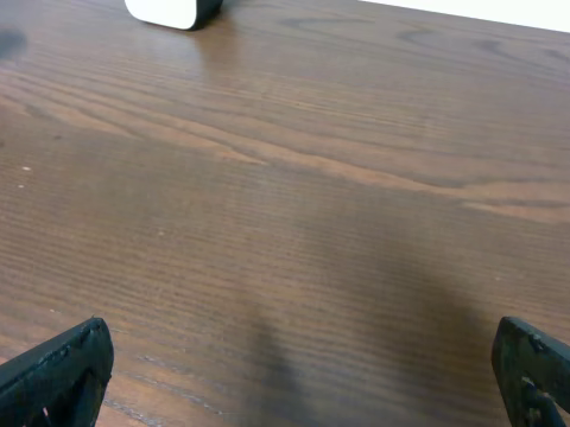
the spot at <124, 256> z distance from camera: 22.7 cm.
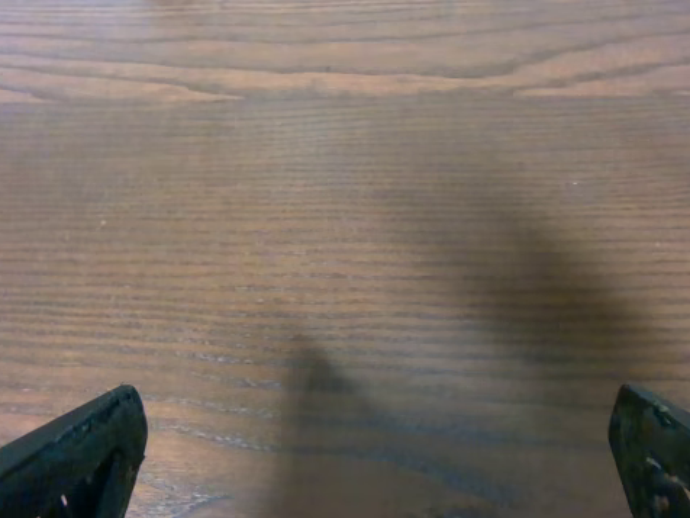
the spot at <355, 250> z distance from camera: 18.9 cm.
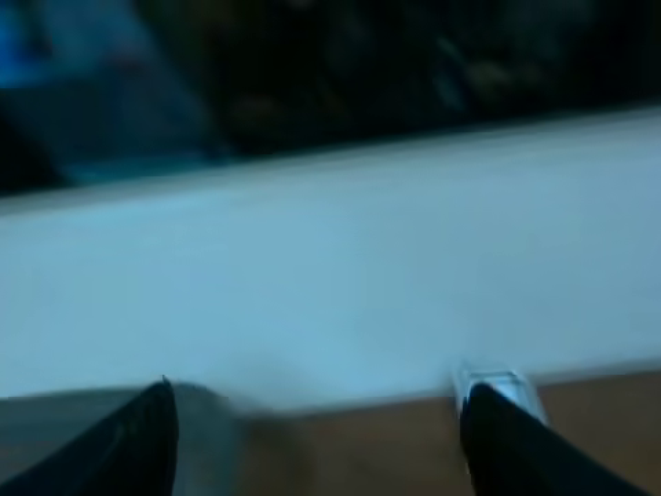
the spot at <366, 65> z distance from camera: 51.7 cm.
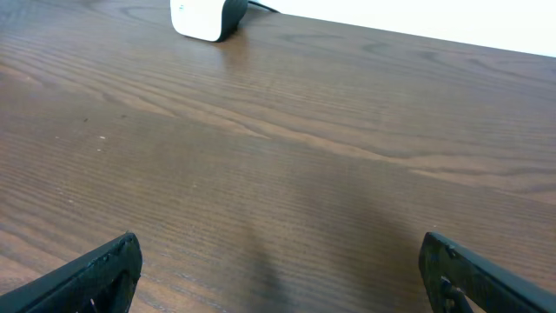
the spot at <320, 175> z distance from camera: 25.9 cm.
